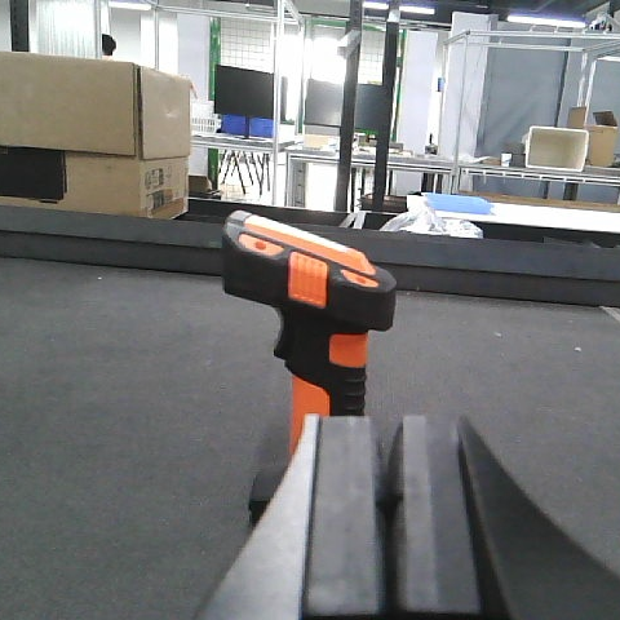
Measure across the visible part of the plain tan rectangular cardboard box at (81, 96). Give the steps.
Actual span ≈ 12.9 cm
Edge pixels: (76, 151), (85, 59)
Span in pixels = √((85 - 76)² + (151 - 59)²) = 92 px
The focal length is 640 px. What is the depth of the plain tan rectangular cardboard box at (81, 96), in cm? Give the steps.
Depth = focal length × actual span / span in pixels = 640 × 12.9 / 92 = 89.7 cm
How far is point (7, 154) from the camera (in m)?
0.946
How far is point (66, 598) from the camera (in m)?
0.325
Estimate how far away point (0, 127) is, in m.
0.928
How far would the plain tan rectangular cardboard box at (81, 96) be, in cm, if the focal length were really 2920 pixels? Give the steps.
Depth = focal length × actual span / span in pixels = 2920 × 12.9 / 92 = 409.4 cm
